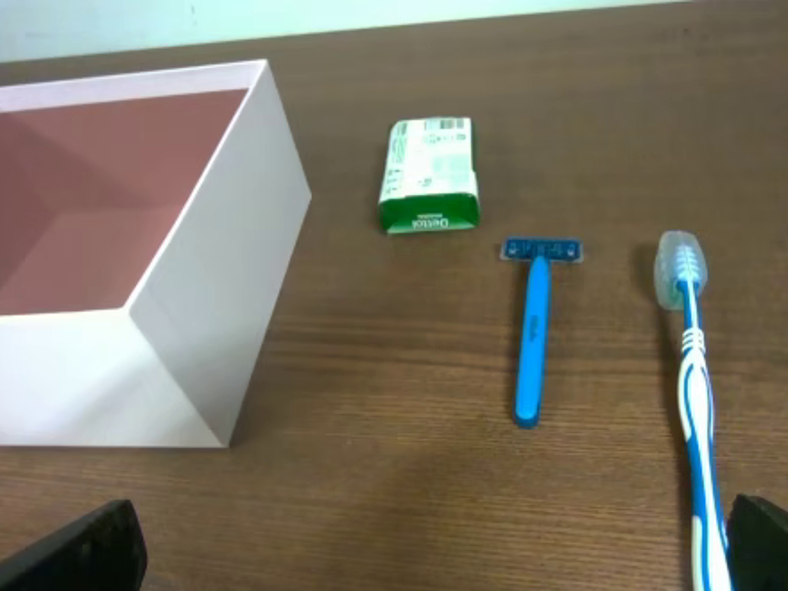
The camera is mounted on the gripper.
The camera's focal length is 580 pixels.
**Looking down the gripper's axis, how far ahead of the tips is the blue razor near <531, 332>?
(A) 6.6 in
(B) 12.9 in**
A

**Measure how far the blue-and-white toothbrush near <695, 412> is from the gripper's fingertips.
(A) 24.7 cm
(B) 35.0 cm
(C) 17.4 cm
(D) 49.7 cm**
C

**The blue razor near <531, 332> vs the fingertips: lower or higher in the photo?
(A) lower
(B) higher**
B

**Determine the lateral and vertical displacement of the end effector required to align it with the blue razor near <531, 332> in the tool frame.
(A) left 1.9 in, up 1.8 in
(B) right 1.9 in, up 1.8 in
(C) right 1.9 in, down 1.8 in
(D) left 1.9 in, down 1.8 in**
C

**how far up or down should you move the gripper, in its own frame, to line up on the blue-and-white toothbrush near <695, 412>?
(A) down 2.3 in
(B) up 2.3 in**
A

